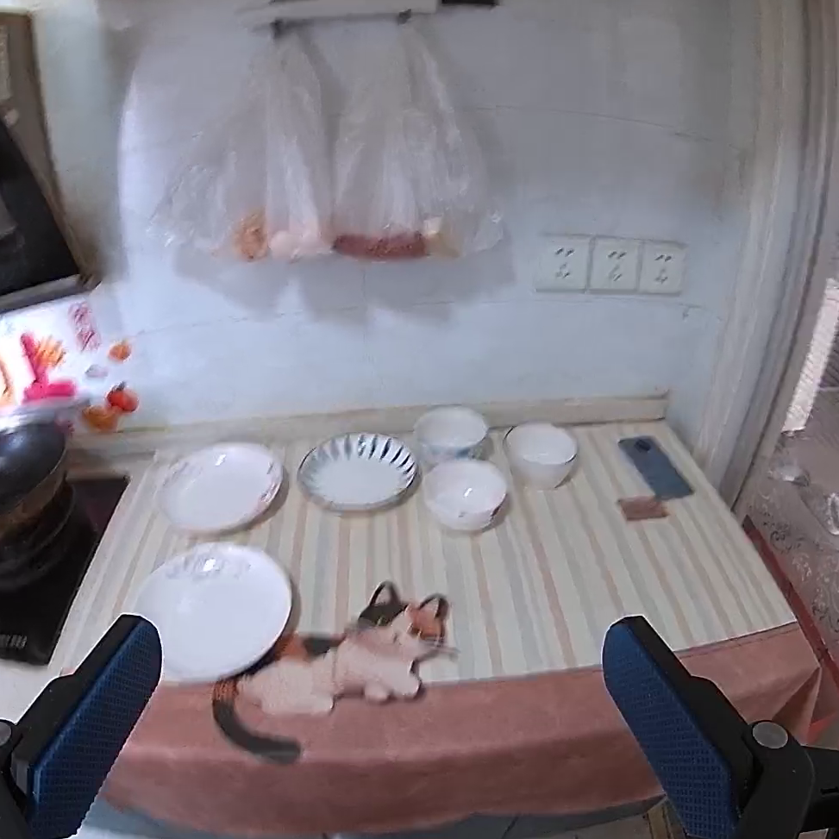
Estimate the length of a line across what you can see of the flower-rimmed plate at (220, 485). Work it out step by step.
True size ≈ 21.2 cm
Opposite edges: (160, 506), (285, 472)
Size in pixels = √((285 - 160)² + (506 - 472)²) = 130 px
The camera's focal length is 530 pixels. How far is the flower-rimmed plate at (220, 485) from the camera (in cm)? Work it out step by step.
Distance = focal length × true size / size in pixels = 530 × 21.2 / 130 = 86.4 cm
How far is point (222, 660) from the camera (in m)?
0.58
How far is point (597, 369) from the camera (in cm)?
86.0
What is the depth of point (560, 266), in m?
0.74
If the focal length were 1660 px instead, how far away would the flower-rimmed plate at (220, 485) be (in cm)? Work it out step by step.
Distance = focal length × true size / size in pixels = 1660 × 21.2 / 130 = 270.7 cm
